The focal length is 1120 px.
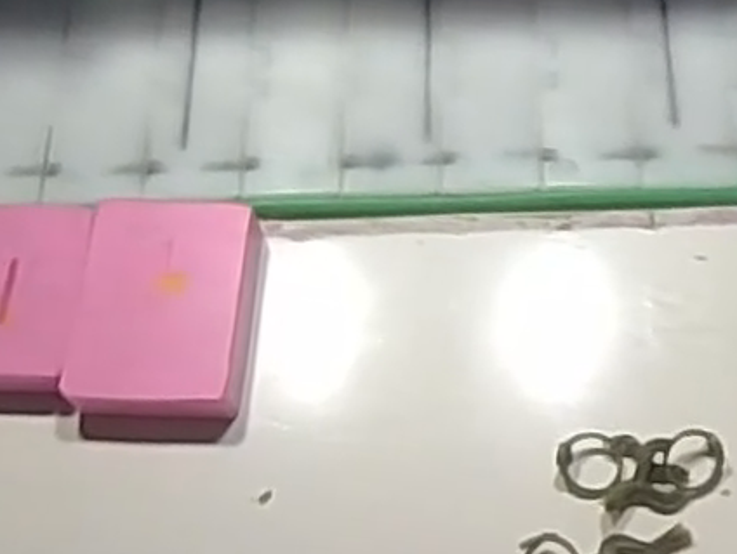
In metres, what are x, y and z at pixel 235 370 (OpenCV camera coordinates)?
(-0.047, 0.033, 0.404)

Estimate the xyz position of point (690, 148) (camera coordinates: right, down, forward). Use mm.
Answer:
(123, -50, 424)

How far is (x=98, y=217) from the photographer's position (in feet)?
1.394

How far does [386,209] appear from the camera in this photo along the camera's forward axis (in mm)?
433

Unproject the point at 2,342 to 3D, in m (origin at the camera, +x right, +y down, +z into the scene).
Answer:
(-0.127, 0.024, 0.409)

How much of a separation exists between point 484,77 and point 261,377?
0.477m

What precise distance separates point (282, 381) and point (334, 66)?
459mm

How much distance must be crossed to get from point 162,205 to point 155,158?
0.028 metres

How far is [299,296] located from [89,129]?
17.05 inches

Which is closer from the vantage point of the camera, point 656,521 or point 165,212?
point 656,521

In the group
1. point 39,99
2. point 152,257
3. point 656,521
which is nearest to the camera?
point 656,521

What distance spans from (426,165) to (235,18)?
107 mm

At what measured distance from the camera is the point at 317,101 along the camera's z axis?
45.2 centimetres

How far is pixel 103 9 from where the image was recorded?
1.579 feet

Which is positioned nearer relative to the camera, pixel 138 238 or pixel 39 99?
pixel 138 238

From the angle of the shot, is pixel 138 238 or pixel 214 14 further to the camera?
pixel 214 14

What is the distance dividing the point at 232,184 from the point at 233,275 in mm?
43

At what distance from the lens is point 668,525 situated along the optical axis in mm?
369

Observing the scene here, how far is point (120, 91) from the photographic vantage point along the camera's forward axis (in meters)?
0.464

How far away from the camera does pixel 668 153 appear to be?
0.424 m

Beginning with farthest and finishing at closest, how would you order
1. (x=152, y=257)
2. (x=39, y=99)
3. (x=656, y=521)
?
1. (x=39, y=99)
2. (x=152, y=257)
3. (x=656, y=521)

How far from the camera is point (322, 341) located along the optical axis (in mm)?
891

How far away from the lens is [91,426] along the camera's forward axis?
16.28 inches
